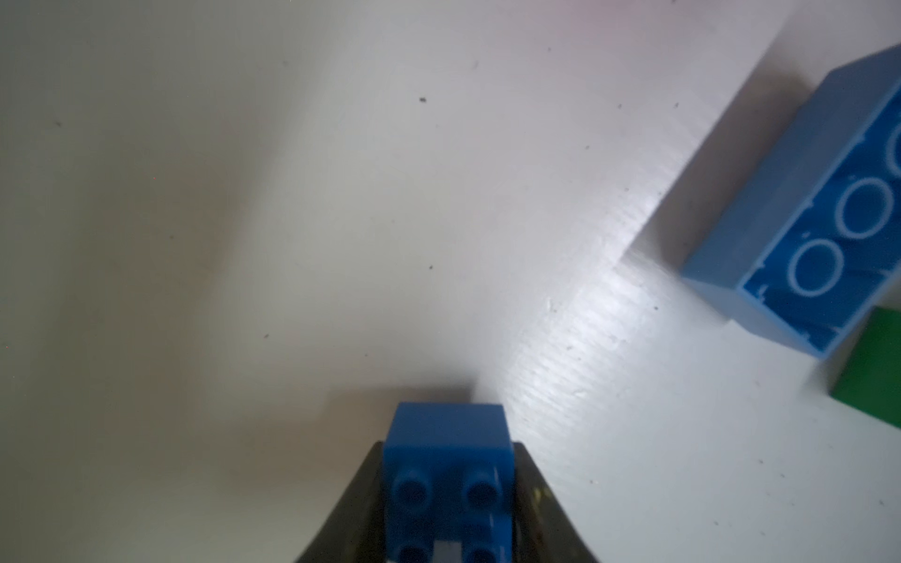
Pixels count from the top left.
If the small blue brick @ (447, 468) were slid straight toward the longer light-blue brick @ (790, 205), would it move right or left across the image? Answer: right
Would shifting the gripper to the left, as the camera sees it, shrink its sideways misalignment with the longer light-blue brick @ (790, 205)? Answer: no
